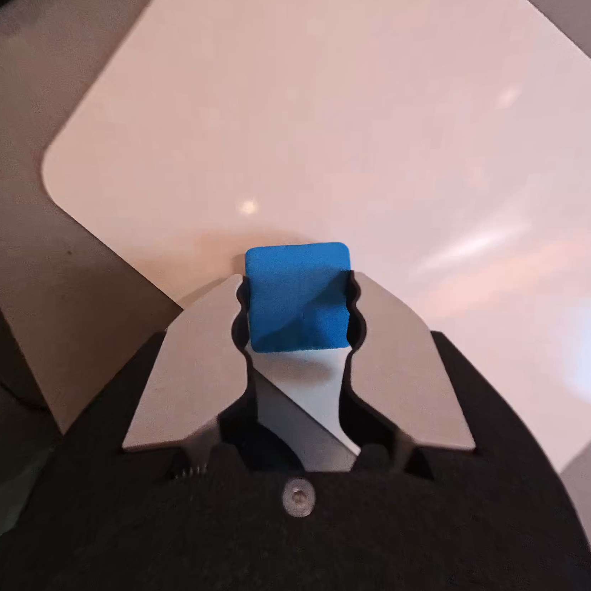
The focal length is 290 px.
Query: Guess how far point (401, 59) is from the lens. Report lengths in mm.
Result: 145 mm
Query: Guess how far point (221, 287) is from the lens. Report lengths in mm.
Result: 115 mm
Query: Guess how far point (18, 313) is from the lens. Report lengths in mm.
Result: 164 mm
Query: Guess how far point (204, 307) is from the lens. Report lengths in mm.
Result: 104 mm
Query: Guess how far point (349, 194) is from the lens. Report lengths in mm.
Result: 152 mm
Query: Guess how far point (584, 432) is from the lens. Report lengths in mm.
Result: 156 mm
